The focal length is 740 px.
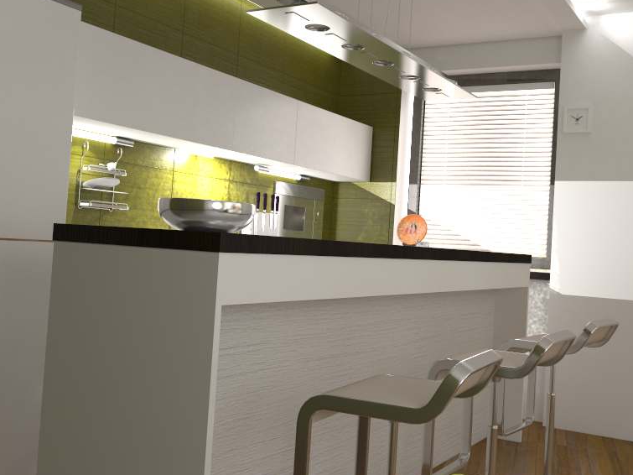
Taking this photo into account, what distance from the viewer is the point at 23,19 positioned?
302cm

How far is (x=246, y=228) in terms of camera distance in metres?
4.88

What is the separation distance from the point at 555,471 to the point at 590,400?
102 cm

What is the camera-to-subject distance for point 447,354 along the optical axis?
3.95 m

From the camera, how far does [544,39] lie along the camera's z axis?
512 cm

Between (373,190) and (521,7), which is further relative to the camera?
(373,190)

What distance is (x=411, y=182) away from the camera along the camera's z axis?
19.0 feet

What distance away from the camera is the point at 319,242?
2.41 metres

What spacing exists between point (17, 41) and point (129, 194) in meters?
1.29

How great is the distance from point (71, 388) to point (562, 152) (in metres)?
3.70

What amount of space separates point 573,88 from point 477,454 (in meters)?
2.48

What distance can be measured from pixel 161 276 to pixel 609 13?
388cm

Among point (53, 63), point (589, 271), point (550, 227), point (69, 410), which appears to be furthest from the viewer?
point (550, 227)

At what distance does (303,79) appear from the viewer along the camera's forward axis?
18.2ft

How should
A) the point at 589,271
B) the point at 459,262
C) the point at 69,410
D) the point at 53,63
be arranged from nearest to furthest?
the point at 69,410
the point at 53,63
the point at 459,262
the point at 589,271

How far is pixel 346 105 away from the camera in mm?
5960

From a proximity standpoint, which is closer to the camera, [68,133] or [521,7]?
[68,133]

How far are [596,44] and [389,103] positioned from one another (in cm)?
161

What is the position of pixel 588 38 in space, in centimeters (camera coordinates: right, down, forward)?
(182, -133, 485)

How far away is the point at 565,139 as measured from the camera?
4907 mm

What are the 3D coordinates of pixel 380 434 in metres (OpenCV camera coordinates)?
(0.28, 0.87, 3.32)

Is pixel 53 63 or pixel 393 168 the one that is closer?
pixel 53 63

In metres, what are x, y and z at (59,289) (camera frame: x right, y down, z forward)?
(-0.78, 0.16, 2.33)
